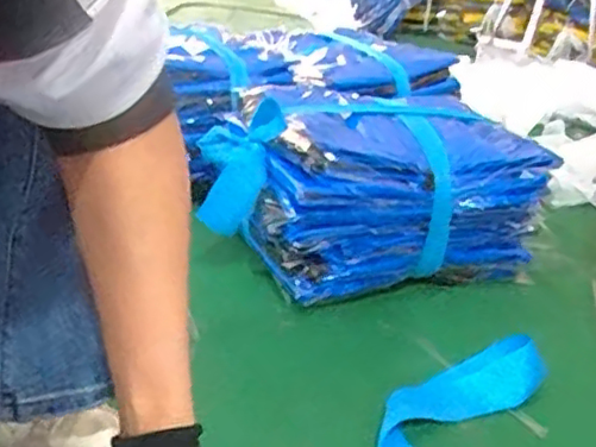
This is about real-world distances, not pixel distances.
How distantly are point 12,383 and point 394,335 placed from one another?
43.7 centimetres

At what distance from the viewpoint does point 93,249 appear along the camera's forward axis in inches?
16.93

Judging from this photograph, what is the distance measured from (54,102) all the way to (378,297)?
22.58 inches

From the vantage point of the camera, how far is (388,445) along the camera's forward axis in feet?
2.227

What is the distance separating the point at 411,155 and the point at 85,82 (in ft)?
1.763

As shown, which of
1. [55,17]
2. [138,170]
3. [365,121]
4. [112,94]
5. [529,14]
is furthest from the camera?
[529,14]

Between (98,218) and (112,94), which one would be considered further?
(98,218)

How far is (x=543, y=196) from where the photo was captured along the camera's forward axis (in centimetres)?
92.8

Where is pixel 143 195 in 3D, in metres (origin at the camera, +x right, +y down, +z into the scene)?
(-0.087, -0.016, 0.417)

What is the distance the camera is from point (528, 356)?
78.2 cm

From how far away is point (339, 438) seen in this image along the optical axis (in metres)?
0.765

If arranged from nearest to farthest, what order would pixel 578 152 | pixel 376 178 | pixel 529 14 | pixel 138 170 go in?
pixel 138 170
pixel 376 178
pixel 578 152
pixel 529 14

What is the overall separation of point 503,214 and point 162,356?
587mm

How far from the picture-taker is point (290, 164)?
0.808 m

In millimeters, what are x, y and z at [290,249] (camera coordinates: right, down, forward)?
(-8, 28, 819)

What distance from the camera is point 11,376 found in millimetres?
528

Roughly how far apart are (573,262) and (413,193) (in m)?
0.348

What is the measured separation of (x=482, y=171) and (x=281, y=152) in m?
0.235

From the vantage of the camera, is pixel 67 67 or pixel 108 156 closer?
pixel 67 67

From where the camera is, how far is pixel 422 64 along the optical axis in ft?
3.939

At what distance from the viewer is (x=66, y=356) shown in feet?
1.742

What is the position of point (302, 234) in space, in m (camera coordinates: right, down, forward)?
(0.005, 0.013, 0.823)

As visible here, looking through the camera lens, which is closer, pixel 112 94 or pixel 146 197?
pixel 112 94
